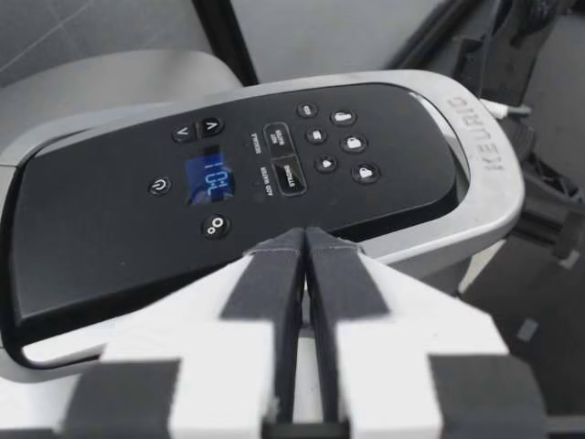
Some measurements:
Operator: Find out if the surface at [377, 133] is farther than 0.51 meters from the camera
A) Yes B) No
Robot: B) No
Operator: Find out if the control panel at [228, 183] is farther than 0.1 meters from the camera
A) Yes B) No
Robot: A) Yes
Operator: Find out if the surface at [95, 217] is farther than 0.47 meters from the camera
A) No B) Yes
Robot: A) No
